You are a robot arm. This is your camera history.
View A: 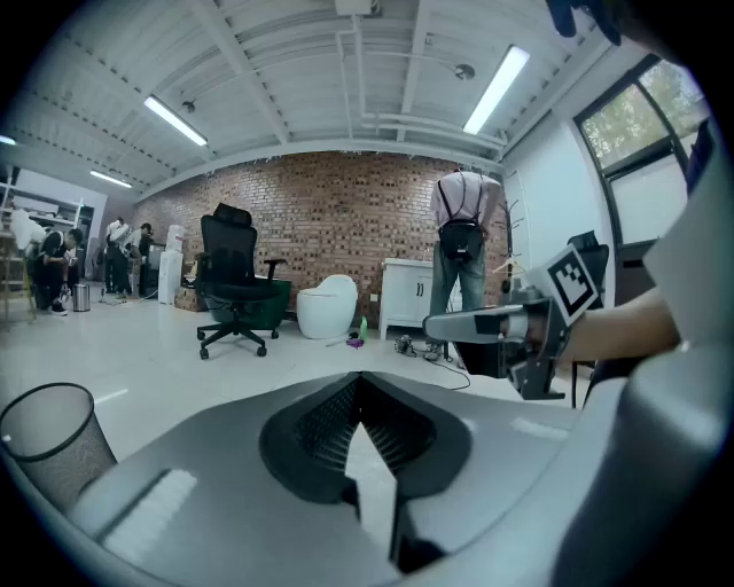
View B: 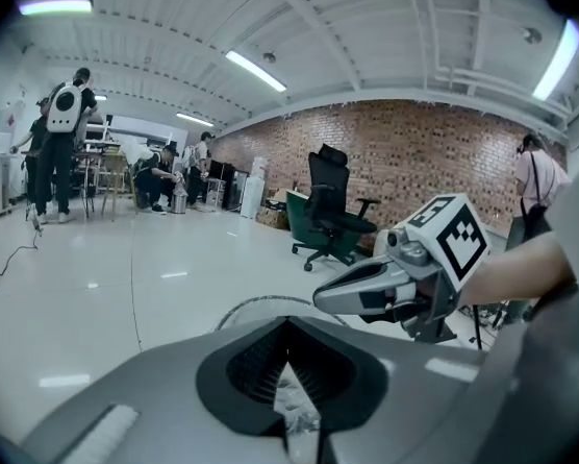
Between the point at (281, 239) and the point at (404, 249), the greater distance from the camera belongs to the point at (281, 239).
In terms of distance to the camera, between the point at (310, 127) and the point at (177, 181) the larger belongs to the point at (310, 127).
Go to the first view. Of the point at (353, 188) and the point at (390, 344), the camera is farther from the point at (353, 188).
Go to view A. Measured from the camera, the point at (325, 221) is 2.11 meters away.
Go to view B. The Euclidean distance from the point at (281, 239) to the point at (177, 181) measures 1.90 meters.
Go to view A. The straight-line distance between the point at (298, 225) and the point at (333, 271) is 0.78 meters.
